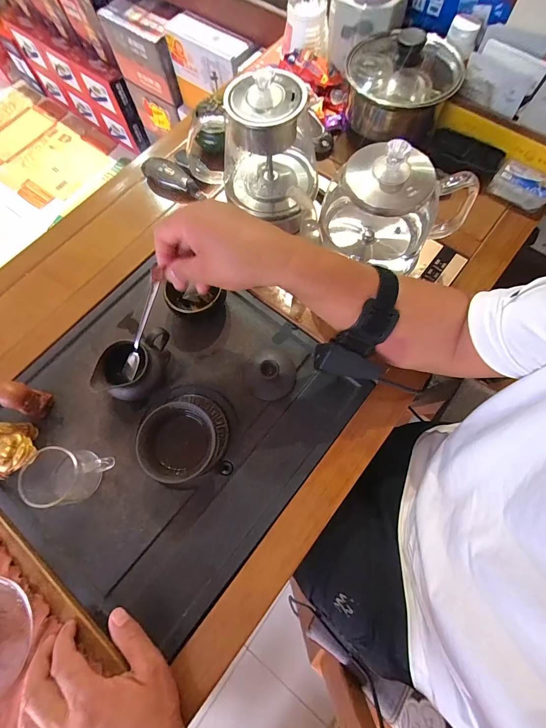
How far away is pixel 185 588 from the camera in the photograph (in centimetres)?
34.2

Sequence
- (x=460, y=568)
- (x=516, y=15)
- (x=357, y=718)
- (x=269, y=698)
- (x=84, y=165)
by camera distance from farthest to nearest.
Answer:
(x=84, y=165) → (x=269, y=698) → (x=516, y=15) → (x=357, y=718) → (x=460, y=568)

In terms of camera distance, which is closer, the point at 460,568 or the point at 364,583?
the point at 460,568

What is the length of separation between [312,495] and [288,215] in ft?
1.201

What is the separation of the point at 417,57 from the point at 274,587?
693 millimetres

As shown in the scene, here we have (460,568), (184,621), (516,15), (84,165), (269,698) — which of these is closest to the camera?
(460,568)

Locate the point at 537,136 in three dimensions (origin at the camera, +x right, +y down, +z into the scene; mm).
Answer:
(371, -319, 443)

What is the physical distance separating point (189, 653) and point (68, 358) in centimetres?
37.0

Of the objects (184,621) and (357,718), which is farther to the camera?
(357,718)

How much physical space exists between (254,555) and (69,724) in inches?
7.53

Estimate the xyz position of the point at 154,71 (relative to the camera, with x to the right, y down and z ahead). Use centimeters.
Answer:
(-36.1, -89.1, 96.3)

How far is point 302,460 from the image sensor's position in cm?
37.7

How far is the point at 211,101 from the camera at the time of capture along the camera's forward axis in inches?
18.23

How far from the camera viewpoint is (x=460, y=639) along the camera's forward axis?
10.36 inches

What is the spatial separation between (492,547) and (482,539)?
12 mm

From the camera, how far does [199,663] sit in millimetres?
313

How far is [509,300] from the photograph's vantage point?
0.909ft

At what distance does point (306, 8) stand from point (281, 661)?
1.439 m

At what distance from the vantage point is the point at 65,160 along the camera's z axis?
55.45 inches

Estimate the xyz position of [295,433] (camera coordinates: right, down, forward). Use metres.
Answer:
(0.028, 0.086, 0.391)

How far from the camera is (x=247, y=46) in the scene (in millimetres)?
797

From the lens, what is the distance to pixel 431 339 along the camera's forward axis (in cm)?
31.2
